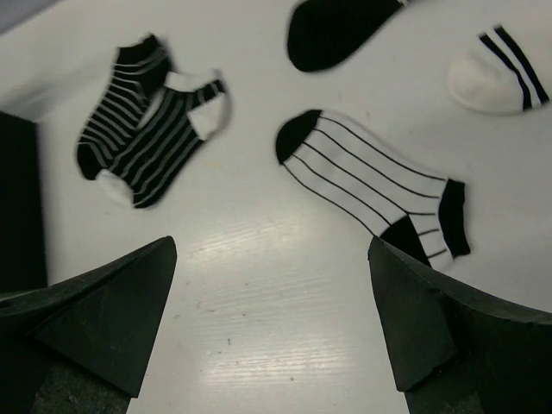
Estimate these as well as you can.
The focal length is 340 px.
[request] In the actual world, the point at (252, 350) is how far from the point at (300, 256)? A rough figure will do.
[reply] 11 centimetres
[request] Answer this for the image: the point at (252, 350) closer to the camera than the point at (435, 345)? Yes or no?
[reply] no
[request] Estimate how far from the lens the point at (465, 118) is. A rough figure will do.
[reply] 30 centimetres
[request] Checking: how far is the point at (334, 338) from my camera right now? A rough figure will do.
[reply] 32 centimetres
